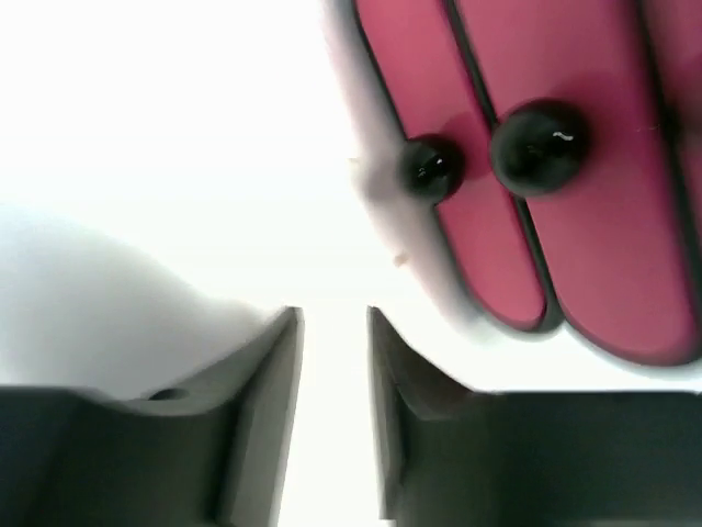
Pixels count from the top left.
Moving straight along its axis, the tool tip reaches the level of the glossy black knob located at (540,145) after 0.028 m.
Laterally, the glossy black knob located at (540,145) lies away from the gripper tips by 0.063 m right.
